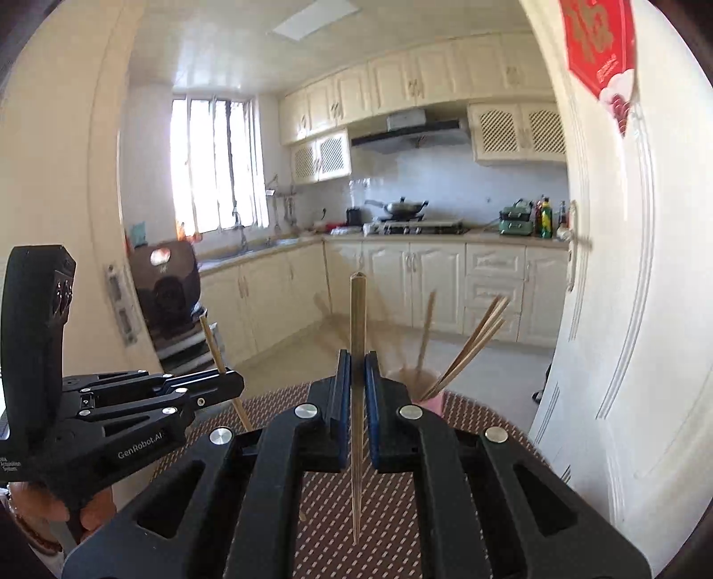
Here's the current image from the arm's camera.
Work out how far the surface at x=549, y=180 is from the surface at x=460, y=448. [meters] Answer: Roughly 2.240 meters in a straight line.
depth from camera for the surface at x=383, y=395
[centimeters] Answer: Somewhere near 9.2 centimeters.
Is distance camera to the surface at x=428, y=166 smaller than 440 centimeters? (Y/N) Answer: Y
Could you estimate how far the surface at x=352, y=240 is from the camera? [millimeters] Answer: Estimated at 2166 millimeters.
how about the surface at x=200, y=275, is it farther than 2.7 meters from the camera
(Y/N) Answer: N
